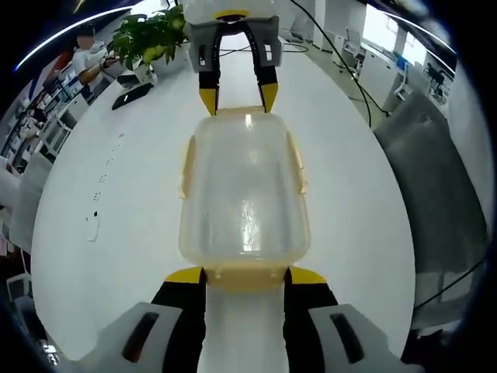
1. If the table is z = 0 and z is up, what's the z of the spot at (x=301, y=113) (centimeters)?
0.0 cm
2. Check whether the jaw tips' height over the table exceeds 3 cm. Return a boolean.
true
